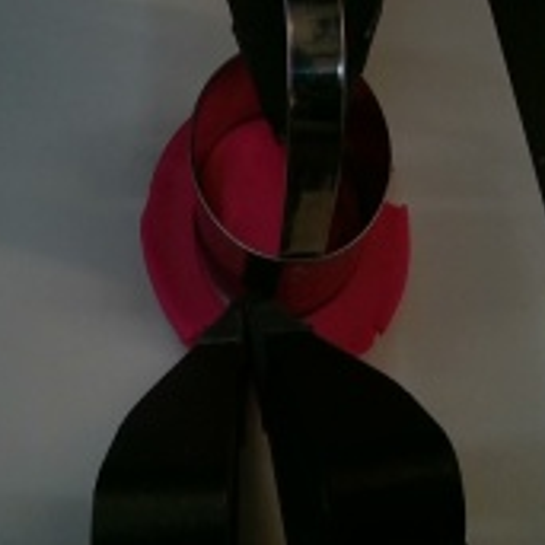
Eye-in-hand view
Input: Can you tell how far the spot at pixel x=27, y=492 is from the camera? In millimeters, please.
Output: The depth is 128 millimeters.
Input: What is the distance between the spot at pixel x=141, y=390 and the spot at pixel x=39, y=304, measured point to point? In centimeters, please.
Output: Looks like 3.7 centimeters.
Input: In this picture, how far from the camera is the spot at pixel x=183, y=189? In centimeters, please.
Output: I'd estimate 14.3 centimeters.
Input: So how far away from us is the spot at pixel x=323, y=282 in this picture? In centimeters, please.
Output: 12.8 centimeters or so.
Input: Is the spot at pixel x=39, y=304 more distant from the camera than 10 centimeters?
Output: Yes
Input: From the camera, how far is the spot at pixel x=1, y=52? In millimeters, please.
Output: It's roughly 165 millimeters from the lens.
